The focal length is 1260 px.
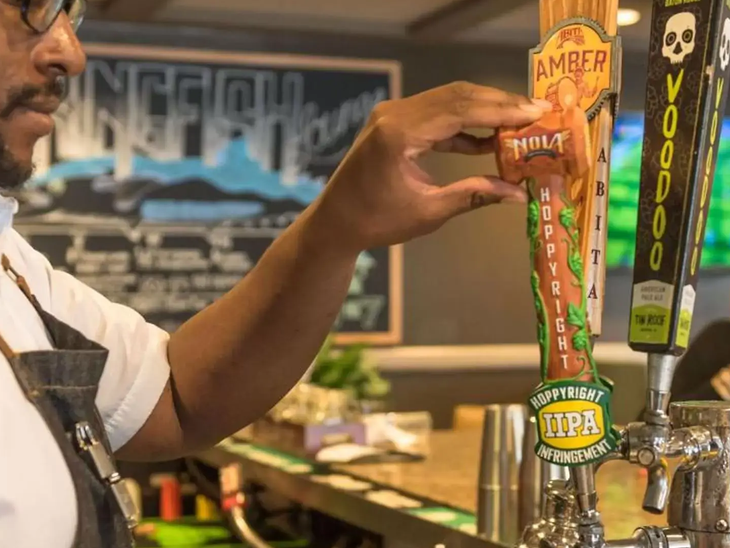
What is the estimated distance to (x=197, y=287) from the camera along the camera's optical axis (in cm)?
571

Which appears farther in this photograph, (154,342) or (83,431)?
(154,342)

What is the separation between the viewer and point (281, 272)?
1.32 m

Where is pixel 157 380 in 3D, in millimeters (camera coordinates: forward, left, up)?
(1376, 226, -116)

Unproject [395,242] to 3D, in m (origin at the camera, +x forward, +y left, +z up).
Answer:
(1.22, -0.03, 0.03)

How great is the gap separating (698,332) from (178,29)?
2.69 meters

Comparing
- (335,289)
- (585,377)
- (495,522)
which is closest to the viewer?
(585,377)

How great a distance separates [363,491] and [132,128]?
3.57 m

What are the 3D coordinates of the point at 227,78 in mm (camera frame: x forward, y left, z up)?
(5761, 624, 883)

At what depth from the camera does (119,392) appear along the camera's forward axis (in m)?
1.36

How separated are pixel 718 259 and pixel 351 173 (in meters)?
5.54

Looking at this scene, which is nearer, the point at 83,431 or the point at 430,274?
the point at 83,431

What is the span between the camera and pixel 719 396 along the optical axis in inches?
139

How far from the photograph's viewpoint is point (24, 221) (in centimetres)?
541

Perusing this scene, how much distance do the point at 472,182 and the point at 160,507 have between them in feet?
9.26

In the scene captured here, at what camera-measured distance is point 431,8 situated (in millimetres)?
5544

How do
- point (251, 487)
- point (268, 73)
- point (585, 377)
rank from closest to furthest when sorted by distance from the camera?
point (585, 377)
point (251, 487)
point (268, 73)

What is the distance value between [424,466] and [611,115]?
2.07 metres

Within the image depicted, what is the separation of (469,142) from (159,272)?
4662mm

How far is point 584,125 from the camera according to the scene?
35.5 inches

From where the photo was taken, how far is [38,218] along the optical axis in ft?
18.0

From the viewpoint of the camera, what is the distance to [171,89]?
567cm

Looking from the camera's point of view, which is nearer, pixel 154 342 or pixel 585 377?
pixel 585 377
